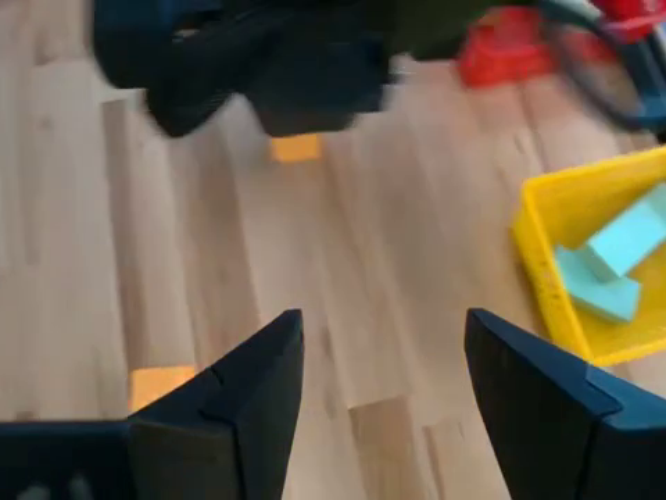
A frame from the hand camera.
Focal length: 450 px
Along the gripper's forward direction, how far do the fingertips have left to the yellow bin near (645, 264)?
0.195 meters ahead.
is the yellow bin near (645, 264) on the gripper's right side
Yep
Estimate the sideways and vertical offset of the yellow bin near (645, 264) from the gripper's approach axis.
Move the gripper 0.199 meters to the right and 0.063 meters down.
